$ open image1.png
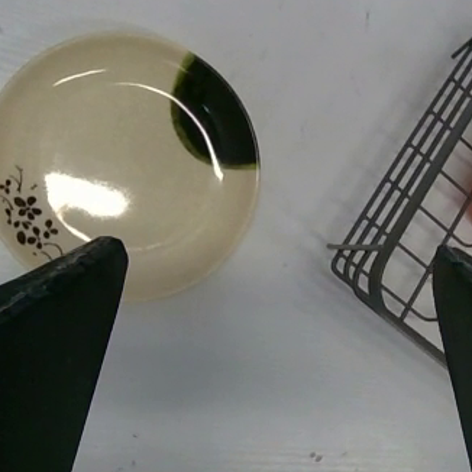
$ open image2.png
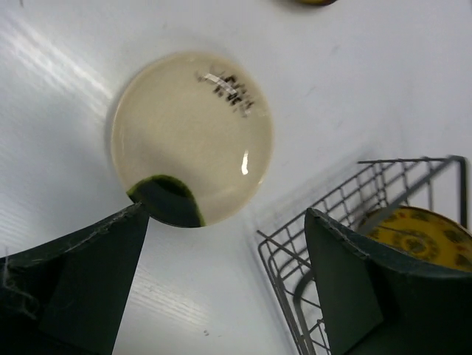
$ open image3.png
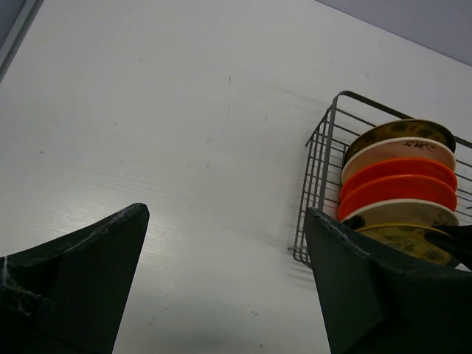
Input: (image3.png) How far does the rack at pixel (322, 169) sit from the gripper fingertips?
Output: ~35.9 cm
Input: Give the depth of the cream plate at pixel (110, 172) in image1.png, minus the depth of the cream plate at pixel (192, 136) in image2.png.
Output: 4.6 cm
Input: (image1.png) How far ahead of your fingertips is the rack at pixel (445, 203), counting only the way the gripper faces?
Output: ~17.4 cm
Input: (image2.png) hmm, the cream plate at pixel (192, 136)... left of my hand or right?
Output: left
